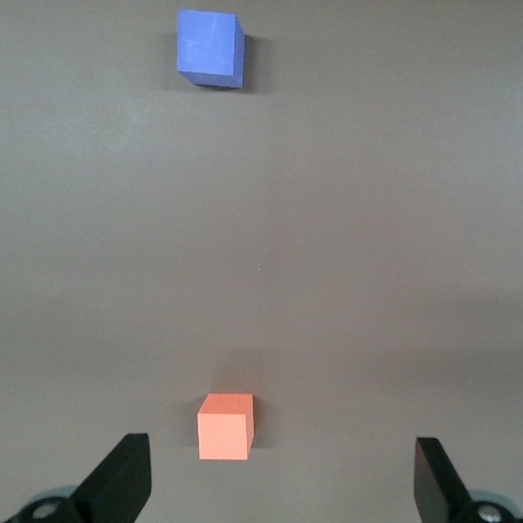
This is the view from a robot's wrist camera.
How much lateral travel brings the tool tip in line with the orange block at x=226, y=414?
(a) 3.8 inches left
(b) 3.8 inches right
(a) 3.8 inches left
Where is the blue block at x=211, y=37 left-right relative to the gripper fingers, and how far?
(a) 3.7 inches right
(b) 3.7 inches left
(b) 3.7 inches left
To line the tool tip up with the blue block at x=211, y=37, do you move up or down in the image?
(a) up
(b) down
(a) up
Checking: how far is the blue block at x=211, y=37 from my camera right now?
(a) 18.3 inches
(b) 31.7 inches
(c) 95.2 inches
(d) 55.0 inches
(a) 18.3 inches
